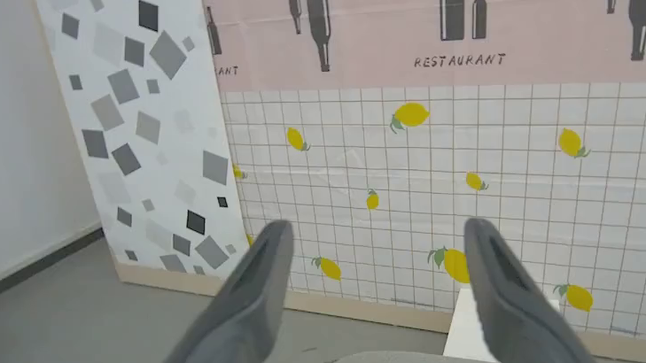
Prompt: So how far away from us is point (99, 261) in this picture?
Response: Close to 169.5 cm.

Prompt: Compared with point (645, 261), is point (55, 111) farther from the camera?
Response: yes

Prompt: Point (334, 318) and the wall panel at (593, 167): which of them is farther from the lens?
Response: Farther: point (334, 318)

Prompt: Camera distance of point (621, 164)?
Response: Around 75.1 cm.

Prompt: How do point (204, 260) and point (376, 320) compare, which is closer to the camera?
Response: Point (376, 320) sits closer.

